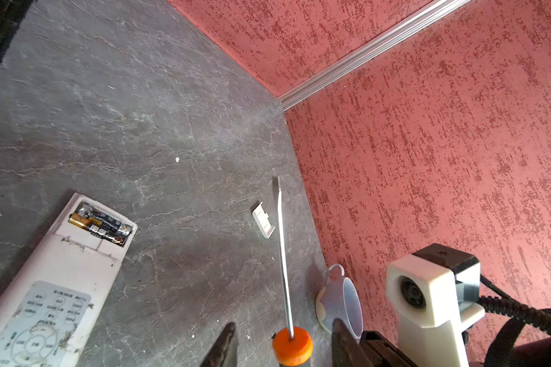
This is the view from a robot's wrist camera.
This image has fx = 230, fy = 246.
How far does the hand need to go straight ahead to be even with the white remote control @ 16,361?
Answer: approximately 23 mm
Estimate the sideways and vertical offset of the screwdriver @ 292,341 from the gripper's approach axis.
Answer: 5 mm to the right and 21 mm down
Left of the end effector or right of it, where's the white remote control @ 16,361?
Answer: left
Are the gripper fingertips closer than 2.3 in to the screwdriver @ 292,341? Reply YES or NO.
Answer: YES
